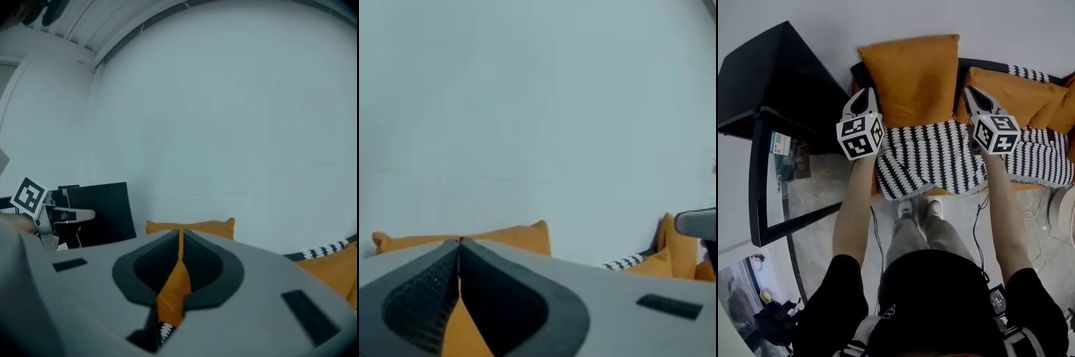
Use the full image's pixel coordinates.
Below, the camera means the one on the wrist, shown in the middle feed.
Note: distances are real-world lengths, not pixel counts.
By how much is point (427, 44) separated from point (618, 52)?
24.91 inches

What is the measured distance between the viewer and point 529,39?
0.441 meters

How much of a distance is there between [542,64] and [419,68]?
0.304 meters

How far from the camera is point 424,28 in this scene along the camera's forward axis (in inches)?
11.35

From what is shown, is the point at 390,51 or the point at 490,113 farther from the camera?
the point at 490,113

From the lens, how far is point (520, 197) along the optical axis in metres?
0.520

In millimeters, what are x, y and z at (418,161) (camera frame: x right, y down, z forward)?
(-232, -28, 351)

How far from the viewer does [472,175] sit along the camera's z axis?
43.0cm

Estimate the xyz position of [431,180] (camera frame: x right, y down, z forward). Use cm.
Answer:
(-21.2, 1.0, 37.6)

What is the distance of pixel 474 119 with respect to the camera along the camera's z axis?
40.2 cm

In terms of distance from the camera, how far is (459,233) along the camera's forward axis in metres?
0.441

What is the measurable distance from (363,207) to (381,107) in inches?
8.32

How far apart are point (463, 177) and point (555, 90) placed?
32.6cm

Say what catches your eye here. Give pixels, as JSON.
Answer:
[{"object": "cushion", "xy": [523, 234]}]

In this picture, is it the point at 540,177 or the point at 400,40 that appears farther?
the point at 540,177

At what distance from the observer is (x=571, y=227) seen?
0.659 metres

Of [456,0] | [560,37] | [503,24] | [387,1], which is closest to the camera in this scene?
[387,1]

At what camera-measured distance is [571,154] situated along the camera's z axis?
0.593 m
